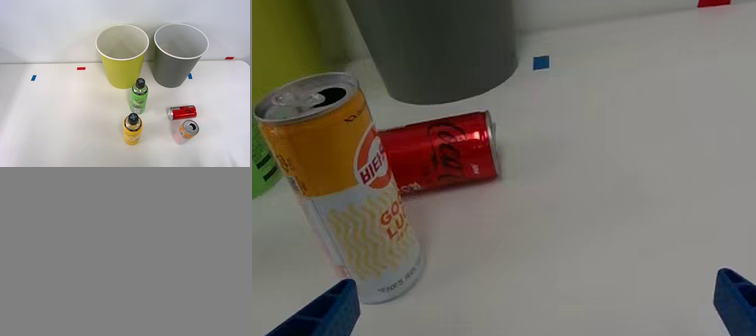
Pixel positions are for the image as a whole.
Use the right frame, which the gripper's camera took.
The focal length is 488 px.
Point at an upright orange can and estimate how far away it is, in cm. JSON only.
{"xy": [347, 184], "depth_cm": 24.9}
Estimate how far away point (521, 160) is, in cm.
40.7
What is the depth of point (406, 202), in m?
0.380
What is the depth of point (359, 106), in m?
0.246
